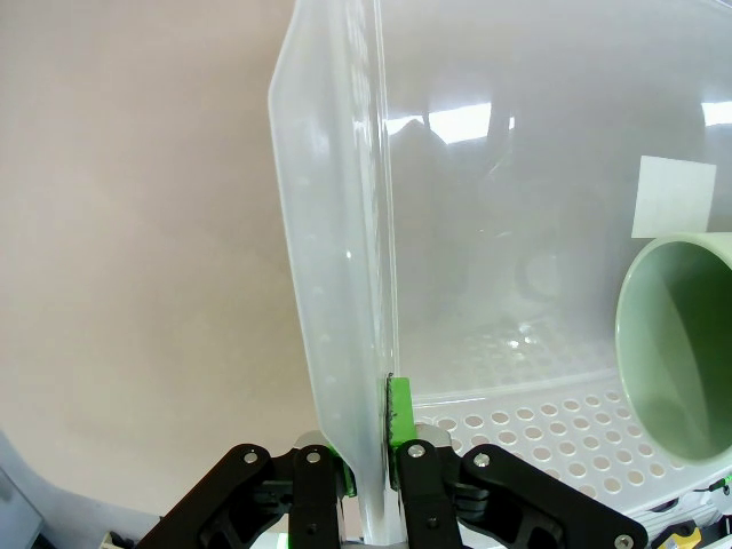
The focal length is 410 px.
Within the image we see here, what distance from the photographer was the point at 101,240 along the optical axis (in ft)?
0.606

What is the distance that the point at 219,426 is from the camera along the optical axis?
0.780 ft

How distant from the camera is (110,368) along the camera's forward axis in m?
0.226

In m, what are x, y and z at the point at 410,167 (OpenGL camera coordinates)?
(0.018, 0.045, -0.161)

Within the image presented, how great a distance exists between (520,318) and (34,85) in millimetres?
276

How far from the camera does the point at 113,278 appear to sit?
0.194 meters

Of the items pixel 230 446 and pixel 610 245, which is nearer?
pixel 610 245

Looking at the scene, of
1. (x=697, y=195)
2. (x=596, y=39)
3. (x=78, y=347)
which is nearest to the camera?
(x=596, y=39)

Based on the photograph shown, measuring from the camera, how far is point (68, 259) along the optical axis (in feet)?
0.629

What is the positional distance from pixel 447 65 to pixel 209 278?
142 millimetres

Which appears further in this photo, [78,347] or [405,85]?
[78,347]

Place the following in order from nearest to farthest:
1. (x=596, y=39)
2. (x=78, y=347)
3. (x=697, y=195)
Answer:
(x=596, y=39), (x=697, y=195), (x=78, y=347)

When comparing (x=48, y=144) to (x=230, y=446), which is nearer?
(x=48, y=144)

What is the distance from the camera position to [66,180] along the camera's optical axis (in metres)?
0.170

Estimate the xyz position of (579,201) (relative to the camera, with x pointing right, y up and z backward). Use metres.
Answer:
(0.094, 0.034, -0.163)

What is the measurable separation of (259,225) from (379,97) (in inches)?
2.93

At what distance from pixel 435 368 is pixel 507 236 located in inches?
3.03

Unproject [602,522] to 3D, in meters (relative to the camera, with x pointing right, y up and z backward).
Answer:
(0.049, -0.050, -0.065)

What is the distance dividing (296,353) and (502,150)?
0.448ft

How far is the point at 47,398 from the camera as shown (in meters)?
0.253

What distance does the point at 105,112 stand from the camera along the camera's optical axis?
0.154m

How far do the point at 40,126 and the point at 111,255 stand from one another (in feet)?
0.271

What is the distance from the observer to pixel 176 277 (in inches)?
7.52
